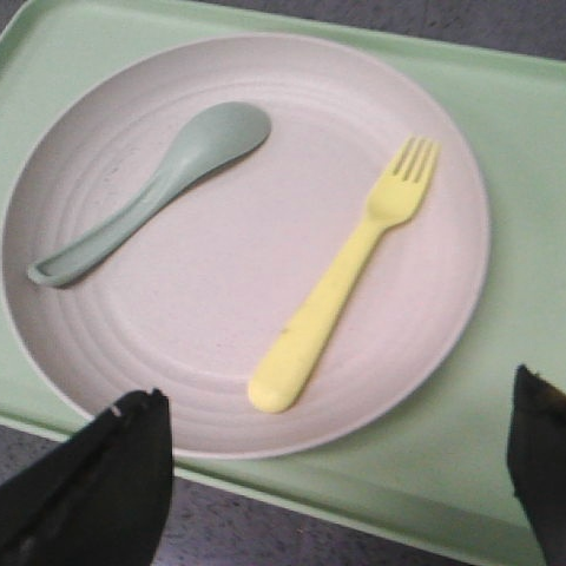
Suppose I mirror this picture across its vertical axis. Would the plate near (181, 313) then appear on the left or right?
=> right
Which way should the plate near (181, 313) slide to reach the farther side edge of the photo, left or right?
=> right
